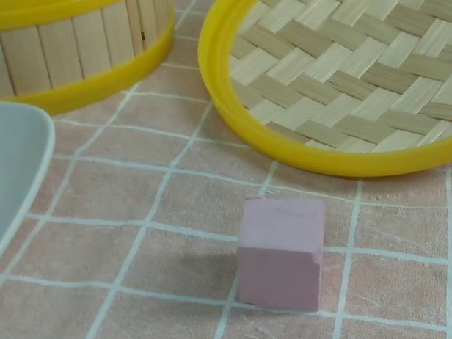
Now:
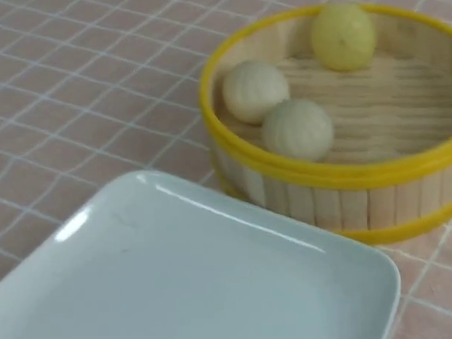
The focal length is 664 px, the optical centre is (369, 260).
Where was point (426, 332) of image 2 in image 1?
[105, 189]
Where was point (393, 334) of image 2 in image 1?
[56, 198]
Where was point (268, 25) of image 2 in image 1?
out of view
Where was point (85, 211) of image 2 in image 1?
out of view
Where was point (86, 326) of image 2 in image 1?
out of view
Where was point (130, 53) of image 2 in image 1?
out of view
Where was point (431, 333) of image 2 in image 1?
[111, 189]
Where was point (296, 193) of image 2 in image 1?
out of view
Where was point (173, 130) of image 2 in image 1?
out of view
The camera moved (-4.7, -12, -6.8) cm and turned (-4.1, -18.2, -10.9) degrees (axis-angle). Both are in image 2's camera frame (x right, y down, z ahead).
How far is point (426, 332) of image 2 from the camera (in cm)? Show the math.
In image 1: (105, 189)
Lens distortion: small
Corrected for the turn = (105, 189) rotated by (4.1, 18.2, 10.9) degrees = (347, 120)
Shift in y = 120 - 332 = -212 px
Pixels from centre = 120 - 260 = -140 px
Depth = (focal length * move down - pixels from centre * move ahead) / shift = (664 * (-12) - (-140) * (-6.8)) / (-212) = (-7968 - 952) / (-212) = -8920 / (-212) = 42.1 cm
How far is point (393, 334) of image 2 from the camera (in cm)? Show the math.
In image 1: (56, 198)
Lens distortion: small
Corrected for the turn = (56, 198) rotated by (4.1, 18.2, 10.9) degrees = (304, 122)
Shift in y = 122 - 334 = -212 px
Pixels from centre = 122 - 260 = -138 px
Depth = (focal length * move down - pixels from centre * move ahead) / shift = (664 * (-12) - (-138) * (-6.8)) / (-212) = (-7968 - 938.4) / (-212) = -8906.4 / (-212) = 42.0 cm
